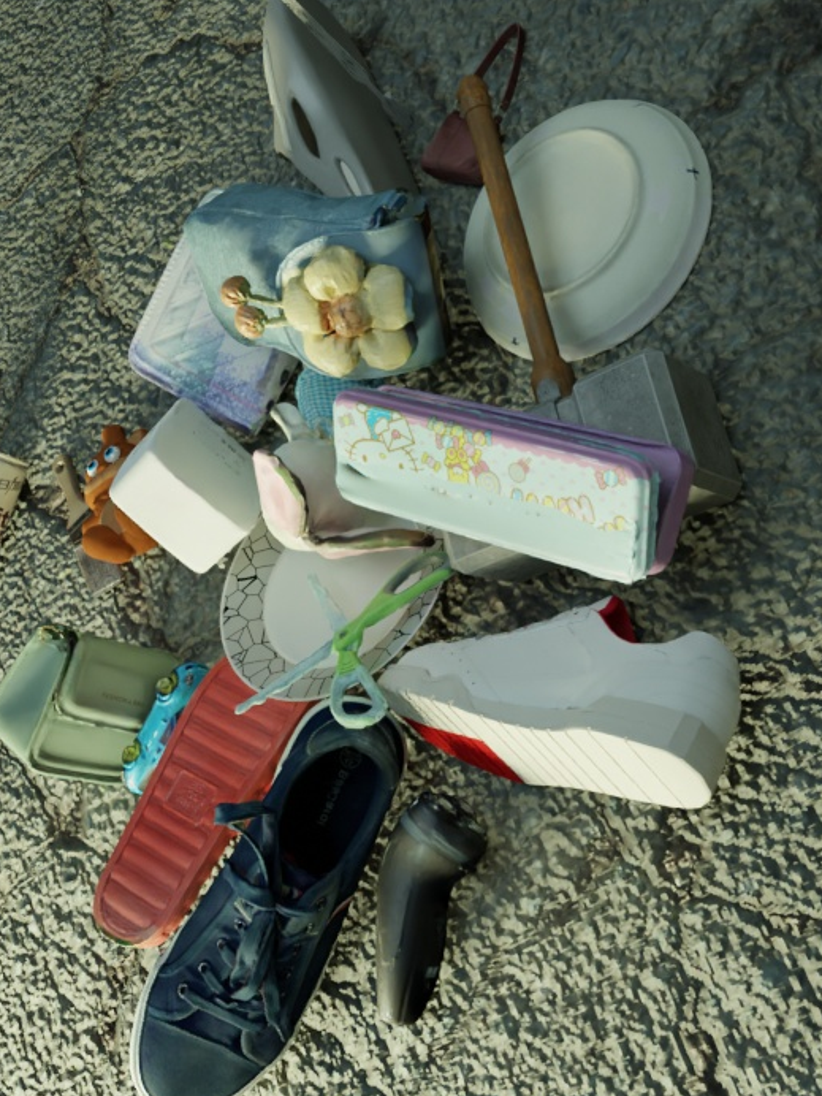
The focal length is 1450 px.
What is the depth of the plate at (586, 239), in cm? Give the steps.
Edge pixels: (586, 102), (586, 359)
Physical size across the view ≈ 16.7 cm
Apparent size = 359 − 102 = 257 px
Depth = focal length × physical size / apparent size = 1450 × 16.7 / 257 = 94.2 cm
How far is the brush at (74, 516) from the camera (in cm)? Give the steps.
Edge pixels: (53, 461), (112, 589)
Physical size across the view ≈ 11.7 cm
Apparent size = √((112 − 53)² + (589 − 461)²) = 141 px
Depth = focal length × physical size / apparent size = 1450 × 11.7 / 141 = 120.3 cm
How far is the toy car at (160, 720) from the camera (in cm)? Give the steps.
Edge pixels: (194, 662), (126, 788)
Physical size across the view ≈ 10.4 cm
Apparent size = √((194 − 126)² + (788 − 662)²) = 143 px
Depth = focal length × physical size / apparent size = 1450 × 10.4 / 143 = 105.5 cm
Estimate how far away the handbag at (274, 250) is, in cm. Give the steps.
Edge pixels: (200, 280), (439, 280)
Physical size across the view ≈ 15.7 cm
Apparent size = 439 − 200 = 239 px
Depth = focal length × physical size / apparent size = 1450 × 15.7 / 239 = 95.3 cm
